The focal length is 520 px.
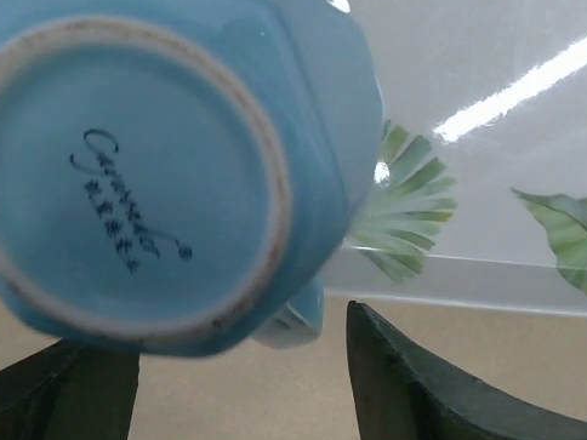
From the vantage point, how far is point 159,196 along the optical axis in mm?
70

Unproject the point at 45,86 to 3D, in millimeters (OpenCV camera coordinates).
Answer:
(-31, -17, 64)

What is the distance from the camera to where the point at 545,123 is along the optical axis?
17.6 centimetres

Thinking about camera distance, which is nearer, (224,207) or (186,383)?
(224,207)

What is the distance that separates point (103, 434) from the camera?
0.105m

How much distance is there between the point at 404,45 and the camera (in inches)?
6.58

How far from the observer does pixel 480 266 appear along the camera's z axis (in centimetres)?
19.6

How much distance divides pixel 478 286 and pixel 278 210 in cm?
14.2

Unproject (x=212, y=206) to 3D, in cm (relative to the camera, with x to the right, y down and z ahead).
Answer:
(-1.1, -0.2, 7.1)

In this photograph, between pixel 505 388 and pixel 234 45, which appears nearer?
pixel 234 45

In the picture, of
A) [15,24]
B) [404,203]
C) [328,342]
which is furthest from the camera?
[328,342]

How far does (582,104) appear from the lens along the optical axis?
0.174m

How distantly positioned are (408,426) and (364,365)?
3.6cm

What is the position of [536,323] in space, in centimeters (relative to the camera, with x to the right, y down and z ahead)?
(9.8, 4.2, 21.3)

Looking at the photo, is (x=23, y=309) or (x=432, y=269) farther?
(x=432, y=269)

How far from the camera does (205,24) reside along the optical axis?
6.2 centimetres

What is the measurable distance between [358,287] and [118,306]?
0.122m

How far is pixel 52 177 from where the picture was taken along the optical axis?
2.72 inches

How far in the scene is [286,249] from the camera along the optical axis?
73mm

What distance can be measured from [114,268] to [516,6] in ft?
0.486

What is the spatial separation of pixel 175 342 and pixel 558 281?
163 mm

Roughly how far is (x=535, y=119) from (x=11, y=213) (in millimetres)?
162

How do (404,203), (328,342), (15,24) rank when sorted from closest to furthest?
(15,24), (404,203), (328,342)
